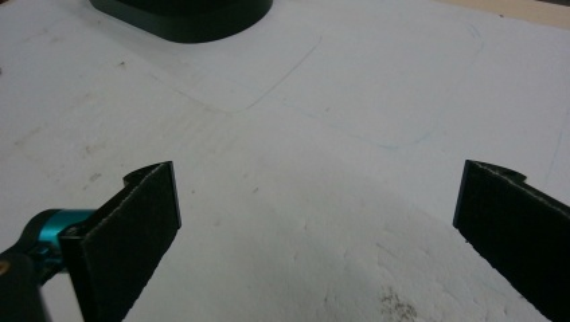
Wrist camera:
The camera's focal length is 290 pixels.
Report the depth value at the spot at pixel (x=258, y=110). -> About 0.240 metres.
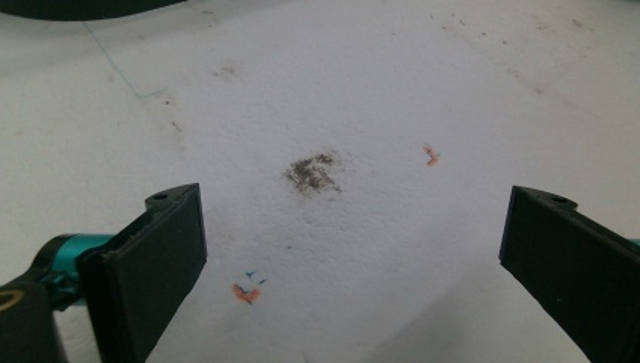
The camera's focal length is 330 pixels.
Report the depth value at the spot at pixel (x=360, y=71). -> About 0.180 metres.
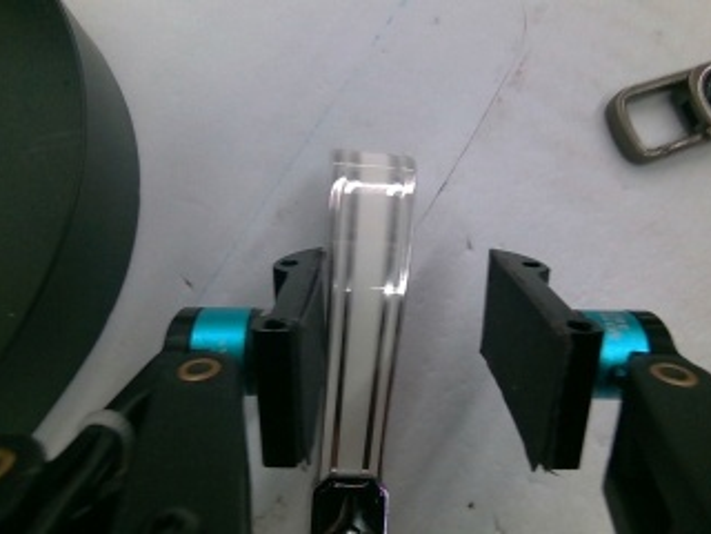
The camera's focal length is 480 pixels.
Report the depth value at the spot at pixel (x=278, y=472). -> About 0.111 metres.
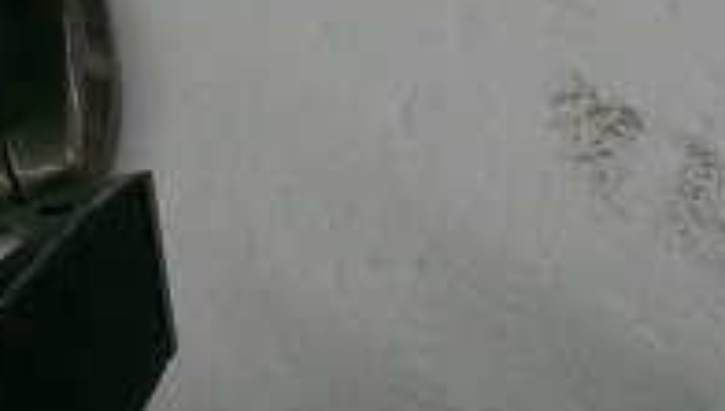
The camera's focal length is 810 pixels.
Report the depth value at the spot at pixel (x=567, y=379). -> About 0.125 metres.
